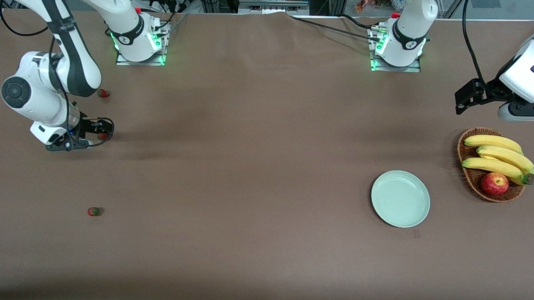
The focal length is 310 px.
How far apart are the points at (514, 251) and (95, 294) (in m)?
1.347
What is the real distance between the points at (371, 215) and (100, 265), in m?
0.895
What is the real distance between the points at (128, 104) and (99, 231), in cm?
48.3
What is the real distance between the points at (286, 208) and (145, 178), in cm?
50.3
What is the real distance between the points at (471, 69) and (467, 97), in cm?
82.4
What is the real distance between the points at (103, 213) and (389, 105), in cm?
109.9
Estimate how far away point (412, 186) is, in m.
1.085
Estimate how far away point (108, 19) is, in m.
1.076
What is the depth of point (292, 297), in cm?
97.8
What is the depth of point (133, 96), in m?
1.208
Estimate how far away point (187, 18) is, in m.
1.327
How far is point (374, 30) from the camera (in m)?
1.303
